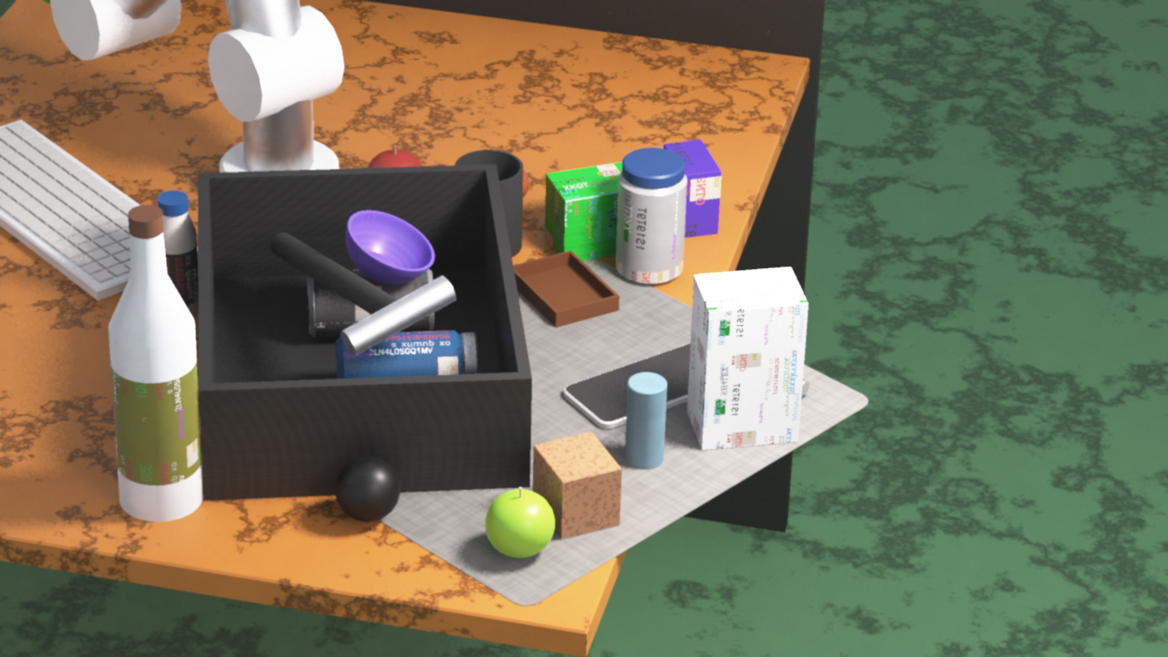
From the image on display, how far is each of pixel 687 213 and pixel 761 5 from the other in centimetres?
44.5

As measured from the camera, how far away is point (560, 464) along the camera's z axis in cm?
287.5

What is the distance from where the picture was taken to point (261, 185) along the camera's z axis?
3198 mm

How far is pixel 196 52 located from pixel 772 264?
73.9 centimetres

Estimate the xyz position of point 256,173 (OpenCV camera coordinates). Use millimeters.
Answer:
(-328, -155, 3198)

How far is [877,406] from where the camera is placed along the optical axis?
4316mm

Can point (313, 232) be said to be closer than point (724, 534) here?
Yes

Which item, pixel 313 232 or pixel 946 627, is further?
pixel 946 627

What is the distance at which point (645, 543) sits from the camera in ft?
13.240

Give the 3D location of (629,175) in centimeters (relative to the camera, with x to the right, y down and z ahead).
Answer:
(4.5, -15.4, 320.7)

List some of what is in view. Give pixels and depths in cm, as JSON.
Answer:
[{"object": "bowl", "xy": [387, 247], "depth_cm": 315.1}, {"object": "box", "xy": [578, 484], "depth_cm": 286.0}]

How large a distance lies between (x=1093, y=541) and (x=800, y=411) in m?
1.100

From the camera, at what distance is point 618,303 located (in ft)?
10.553

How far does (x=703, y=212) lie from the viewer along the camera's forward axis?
3.338 m

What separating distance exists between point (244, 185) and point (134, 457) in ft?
1.403

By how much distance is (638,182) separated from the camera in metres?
3.202

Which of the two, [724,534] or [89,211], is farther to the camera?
[724,534]

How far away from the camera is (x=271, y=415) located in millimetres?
2882
